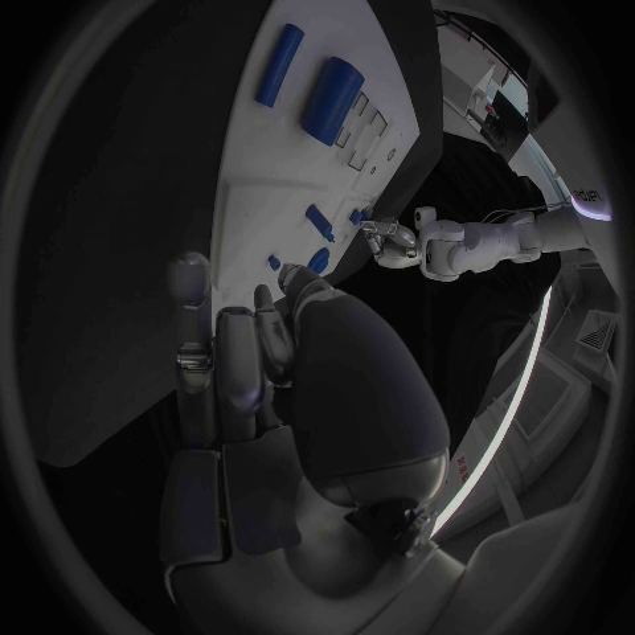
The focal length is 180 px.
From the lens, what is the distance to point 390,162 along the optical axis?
275mm

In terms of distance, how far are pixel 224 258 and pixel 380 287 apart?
0.792 meters

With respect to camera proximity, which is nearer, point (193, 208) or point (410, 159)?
point (193, 208)

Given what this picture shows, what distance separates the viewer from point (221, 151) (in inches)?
4.24

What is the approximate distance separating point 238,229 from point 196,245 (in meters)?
0.047

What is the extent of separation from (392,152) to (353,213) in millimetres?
121

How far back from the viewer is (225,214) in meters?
0.132

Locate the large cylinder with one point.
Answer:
[331,101]

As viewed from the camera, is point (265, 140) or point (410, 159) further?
point (410, 159)

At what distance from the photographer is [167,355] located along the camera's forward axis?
21.2cm

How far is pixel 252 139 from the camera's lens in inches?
4.37

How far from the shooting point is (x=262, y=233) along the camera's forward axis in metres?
0.183

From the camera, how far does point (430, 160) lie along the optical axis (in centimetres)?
44.3

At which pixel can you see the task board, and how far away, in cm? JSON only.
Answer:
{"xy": [265, 185], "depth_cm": 14.2}

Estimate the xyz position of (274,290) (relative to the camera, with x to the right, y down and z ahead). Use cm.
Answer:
(-7.1, -4.0, 32.8)

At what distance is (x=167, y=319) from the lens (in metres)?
0.176

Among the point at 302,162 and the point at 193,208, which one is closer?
the point at 193,208

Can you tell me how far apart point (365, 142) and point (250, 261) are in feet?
0.616

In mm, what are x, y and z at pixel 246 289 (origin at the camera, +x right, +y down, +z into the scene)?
(-100, -34, 259)
